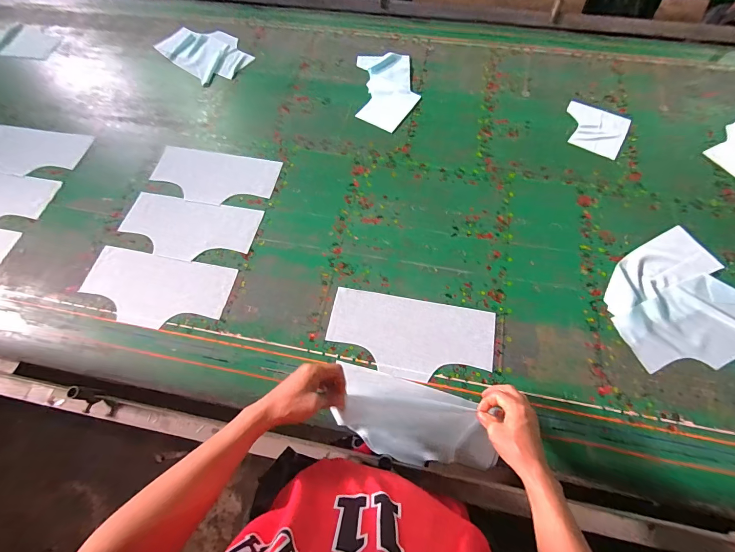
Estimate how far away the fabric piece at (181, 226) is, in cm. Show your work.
Endpoints: (122, 220), (252, 241)
True span ≈ 29.2 cm
Span in pixels = √((252 - 122)² + (241 - 220)²) = 132 px
Focal length ≈ 330 px
Distance = focal length × true span / span in pixels = 330 × 29.2 / 132 = 73.0 cm
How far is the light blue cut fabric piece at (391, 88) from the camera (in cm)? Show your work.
Endpoints: (388, 52), (388, 133)
True span ≈ 22.0 cm
Span in pixels = 133 - 52 = 81 px
Distance = focal length × true span / span in pixels = 330 × 22.0 / 81 = 89.6 cm
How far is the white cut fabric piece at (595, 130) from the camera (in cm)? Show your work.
Endpoints: (566, 110), (628, 131)
True span ≈ 16.3 cm
Span in pixels = √((628 - 566)² + (131 - 110)²) = 65 px
Distance = focal length × true span / span in pixels = 330 × 16.3 / 65 = 82.8 cm
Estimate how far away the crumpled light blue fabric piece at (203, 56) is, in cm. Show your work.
Endpoints: (154, 46), (254, 59)
True span ≈ 30.7 cm
Span in pixels = √((254 - 154)² + (59 - 46)²) = 101 px
Distance = focal length × true span / span in pixels = 330 × 30.7 / 101 = 100.3 cm
